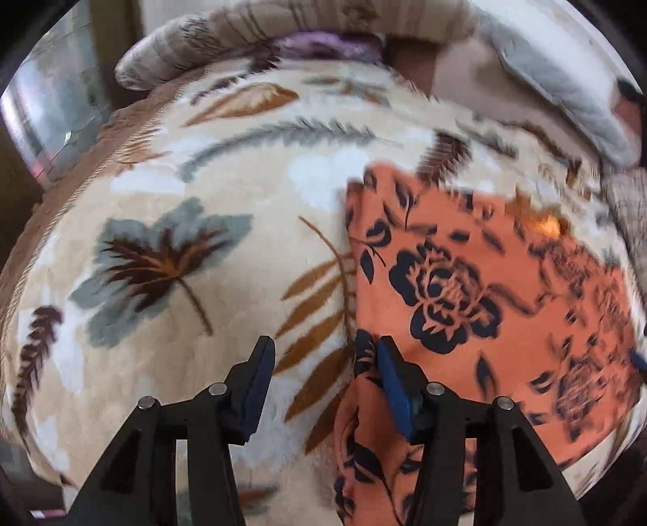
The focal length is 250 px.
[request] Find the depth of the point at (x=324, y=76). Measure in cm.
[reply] 34.0 centimeters
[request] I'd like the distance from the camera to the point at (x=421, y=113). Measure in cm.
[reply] 31.7 centimeters
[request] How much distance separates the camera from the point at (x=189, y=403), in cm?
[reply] 6.9 centimeters
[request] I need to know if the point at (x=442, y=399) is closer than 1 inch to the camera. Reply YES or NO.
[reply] NO
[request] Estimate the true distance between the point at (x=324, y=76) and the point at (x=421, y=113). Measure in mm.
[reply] 186 millimeters
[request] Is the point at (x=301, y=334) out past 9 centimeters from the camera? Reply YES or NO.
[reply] YES
